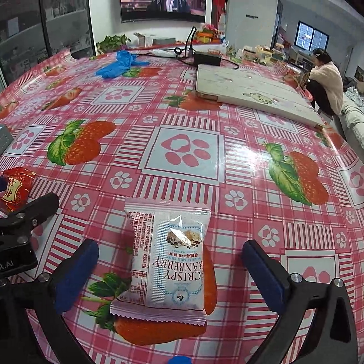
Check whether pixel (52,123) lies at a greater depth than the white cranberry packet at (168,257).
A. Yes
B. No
A

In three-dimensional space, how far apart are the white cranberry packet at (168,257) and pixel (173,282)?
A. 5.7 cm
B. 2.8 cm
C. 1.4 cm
C

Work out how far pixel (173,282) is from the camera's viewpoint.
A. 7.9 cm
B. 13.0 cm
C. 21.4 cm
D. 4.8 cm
A

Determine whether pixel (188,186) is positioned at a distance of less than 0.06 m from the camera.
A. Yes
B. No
B

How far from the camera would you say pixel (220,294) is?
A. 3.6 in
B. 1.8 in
A

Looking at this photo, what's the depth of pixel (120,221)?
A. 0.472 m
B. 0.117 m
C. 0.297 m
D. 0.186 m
B

